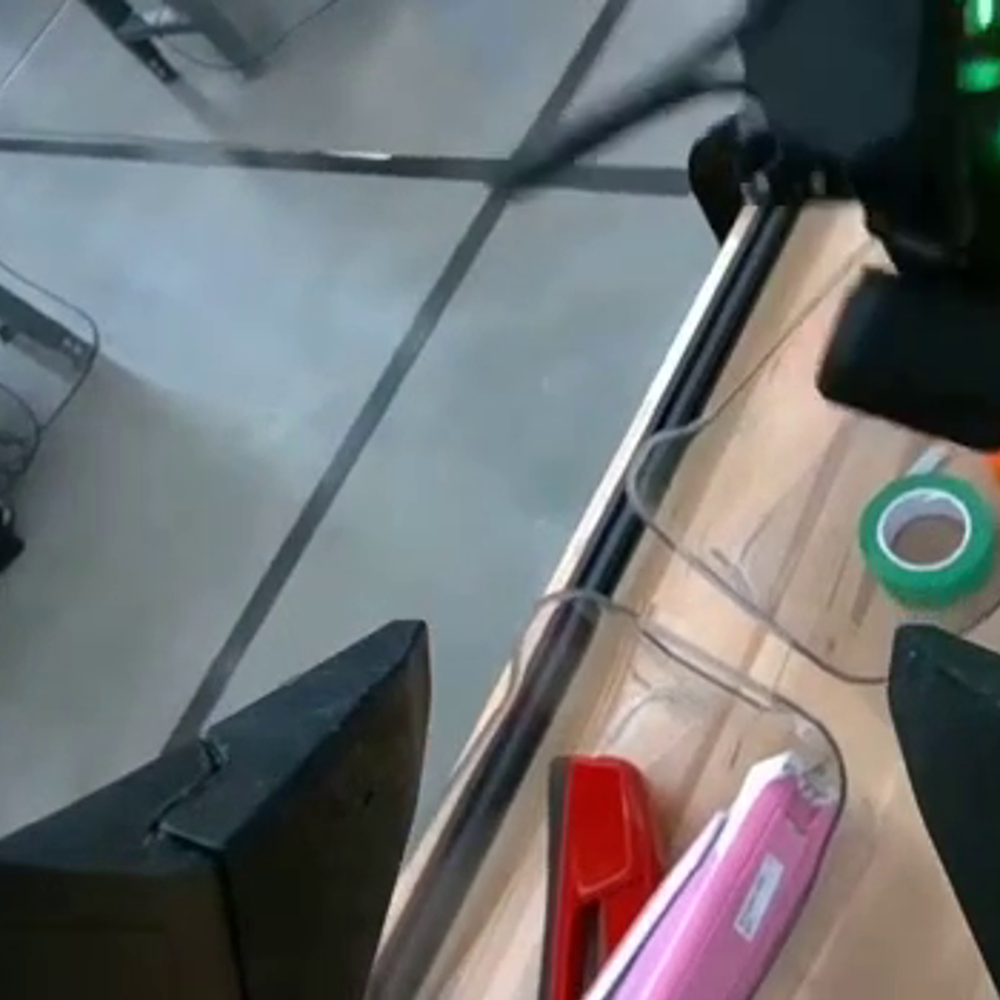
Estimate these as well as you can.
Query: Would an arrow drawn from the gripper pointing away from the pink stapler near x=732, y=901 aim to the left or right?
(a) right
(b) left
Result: (b) left
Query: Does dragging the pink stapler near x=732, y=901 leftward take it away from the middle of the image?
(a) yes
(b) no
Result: (b) no
